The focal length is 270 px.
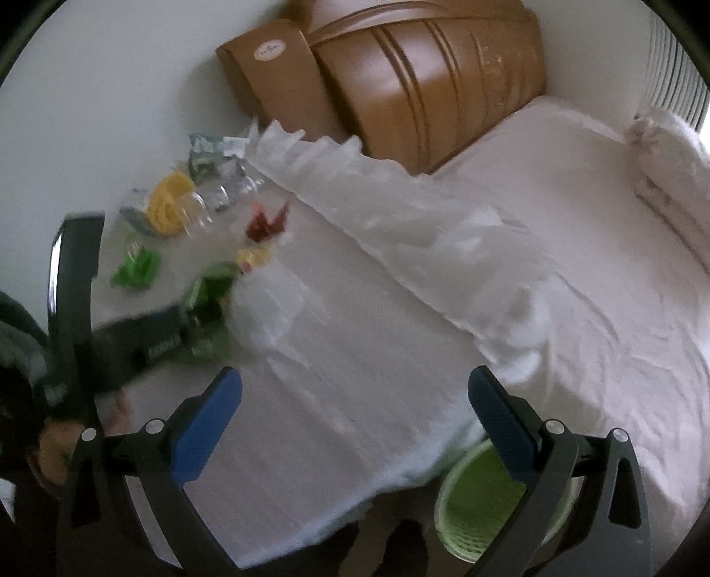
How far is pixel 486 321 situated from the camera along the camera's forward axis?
17.6 centimetres

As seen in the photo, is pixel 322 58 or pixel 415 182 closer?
pixel 415 182

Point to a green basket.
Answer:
(479, 506)

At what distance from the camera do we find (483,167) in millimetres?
683

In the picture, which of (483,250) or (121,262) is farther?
(121,262)

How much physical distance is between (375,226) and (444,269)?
74mm

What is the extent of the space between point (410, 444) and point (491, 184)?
0.717 meters

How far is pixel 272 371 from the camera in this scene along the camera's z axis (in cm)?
19.9

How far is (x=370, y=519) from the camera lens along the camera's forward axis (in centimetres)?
68.9

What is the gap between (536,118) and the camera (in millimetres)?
775

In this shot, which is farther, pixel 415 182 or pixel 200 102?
pixel 200 102

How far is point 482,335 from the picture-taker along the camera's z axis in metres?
0.173

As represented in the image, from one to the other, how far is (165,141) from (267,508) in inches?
23.19

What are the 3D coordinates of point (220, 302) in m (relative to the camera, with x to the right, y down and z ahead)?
(-0.123, 0.010, 0.228)

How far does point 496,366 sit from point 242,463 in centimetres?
20.1

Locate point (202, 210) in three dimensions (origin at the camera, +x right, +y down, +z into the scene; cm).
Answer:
(-19.8, -10.5, 30.4)

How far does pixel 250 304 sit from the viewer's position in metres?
0.174

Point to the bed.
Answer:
(599, 266)

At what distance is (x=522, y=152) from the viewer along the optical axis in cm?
69.0
